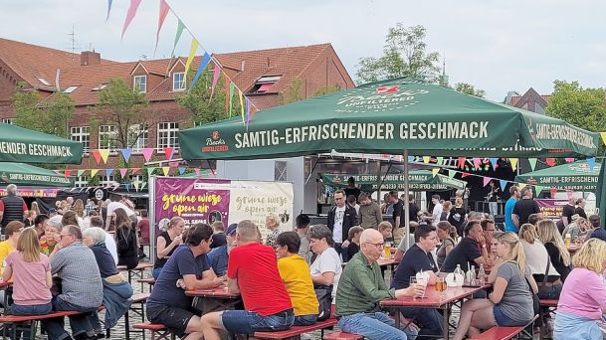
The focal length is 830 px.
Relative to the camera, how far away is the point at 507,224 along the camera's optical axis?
18.6m

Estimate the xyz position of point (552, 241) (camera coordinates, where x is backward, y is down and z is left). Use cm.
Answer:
(-949, 83, -290)

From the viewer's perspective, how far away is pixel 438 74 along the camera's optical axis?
50616mm

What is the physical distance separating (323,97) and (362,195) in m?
6.13

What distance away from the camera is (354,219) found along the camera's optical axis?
1521cm

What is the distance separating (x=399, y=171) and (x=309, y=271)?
16560 mm

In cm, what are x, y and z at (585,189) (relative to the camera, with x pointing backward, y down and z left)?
(-2490, 59, -863)

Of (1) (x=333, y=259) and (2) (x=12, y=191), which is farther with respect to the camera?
(2) (x=12, y=191)

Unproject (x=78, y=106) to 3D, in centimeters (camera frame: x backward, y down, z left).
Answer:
(-5593, -421, 1499)

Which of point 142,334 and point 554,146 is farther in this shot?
point 142,334

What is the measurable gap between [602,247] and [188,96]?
37468 millimetres

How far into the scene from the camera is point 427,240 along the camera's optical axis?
25.3 feet

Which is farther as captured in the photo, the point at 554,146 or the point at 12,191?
the point at 12,191

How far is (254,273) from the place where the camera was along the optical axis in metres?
7.29

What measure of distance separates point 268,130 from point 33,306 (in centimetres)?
290

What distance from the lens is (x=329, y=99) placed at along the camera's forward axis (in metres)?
8.81

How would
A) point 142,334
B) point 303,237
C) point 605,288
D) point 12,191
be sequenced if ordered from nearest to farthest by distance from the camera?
point 605,288 → point 142,334 → point 303,237 → point 12,191

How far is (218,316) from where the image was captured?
7.51m

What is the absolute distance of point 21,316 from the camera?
822 cm

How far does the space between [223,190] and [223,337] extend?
943cm

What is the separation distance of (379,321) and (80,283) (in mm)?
3315

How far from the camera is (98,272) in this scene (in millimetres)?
8836

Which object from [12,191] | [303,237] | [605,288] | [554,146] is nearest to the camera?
[605,288]
